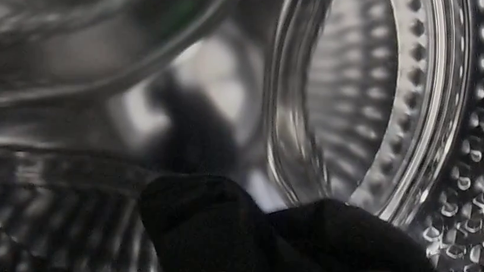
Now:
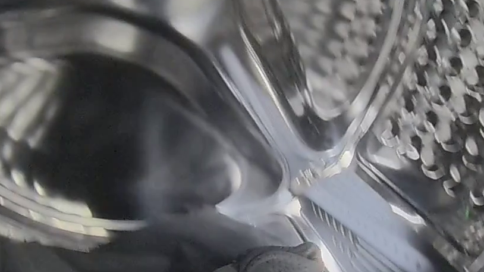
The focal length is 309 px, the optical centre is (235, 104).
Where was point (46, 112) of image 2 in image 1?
[65, 230]
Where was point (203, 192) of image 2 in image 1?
out of view
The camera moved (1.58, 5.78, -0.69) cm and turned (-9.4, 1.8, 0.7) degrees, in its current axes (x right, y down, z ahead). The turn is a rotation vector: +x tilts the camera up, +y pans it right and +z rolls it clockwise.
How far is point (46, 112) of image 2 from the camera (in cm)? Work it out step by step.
Same point in image 1: (65, 230)
Lens distortion: too large to triangulate
Depth by eye: about 23.0 cm
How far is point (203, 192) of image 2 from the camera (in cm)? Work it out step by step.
Same point in image 1: out of view, so can't triangulate
Depth by eye: about 30.1 cm
